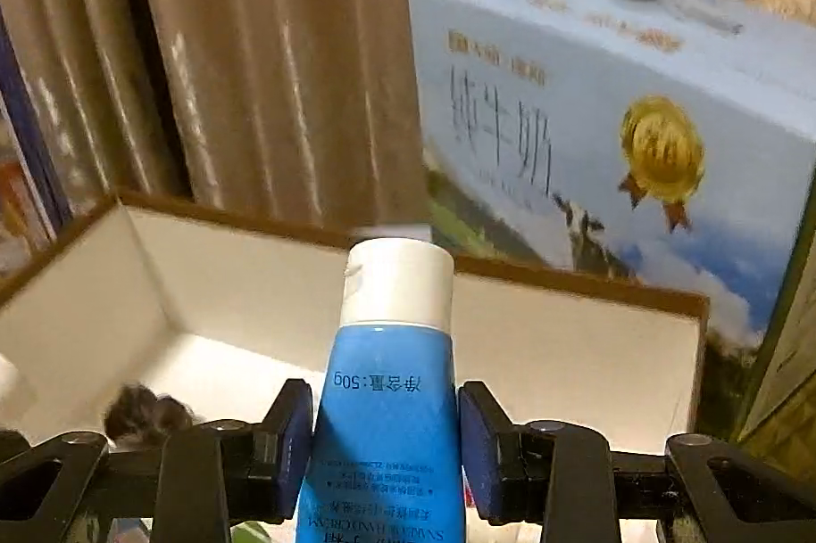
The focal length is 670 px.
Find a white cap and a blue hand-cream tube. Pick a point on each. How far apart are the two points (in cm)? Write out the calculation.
White cap: pixel (397, 282), depth ~ 14.5 cm
Blue hand-cream tube: pixel (383, 495), depth ~ 12.3 cm
Difference in the image plane ~ 4.0 cm
Depth difference = 14.5 - 12.3 = 2.2 cm
Total distance = sqrt(difference in the image plane**2 + depth difference**2) = sqrt(4.0**2 + 2.2**2) = 4.6 cm
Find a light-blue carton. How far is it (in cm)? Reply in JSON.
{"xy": [616, 120], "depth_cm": 28.6}
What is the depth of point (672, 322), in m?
0.266
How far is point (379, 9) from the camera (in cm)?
131.1
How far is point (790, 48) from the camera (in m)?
0.255
